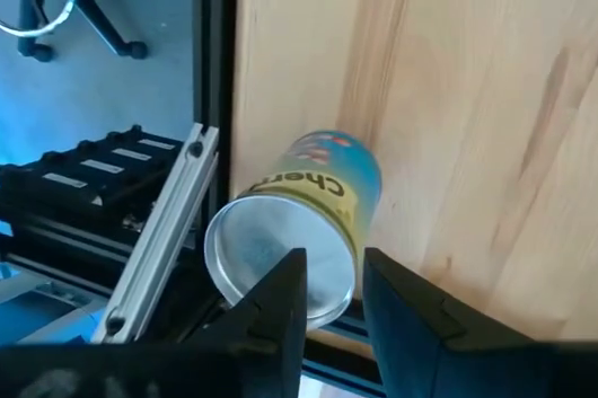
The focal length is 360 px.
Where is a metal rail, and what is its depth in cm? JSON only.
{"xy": [160, 248], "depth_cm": 22.1}
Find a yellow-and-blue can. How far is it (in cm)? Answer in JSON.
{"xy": [313, 214], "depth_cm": 13.5}
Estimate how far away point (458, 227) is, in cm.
22.2
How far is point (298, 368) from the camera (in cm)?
7.5
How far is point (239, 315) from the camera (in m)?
0.063
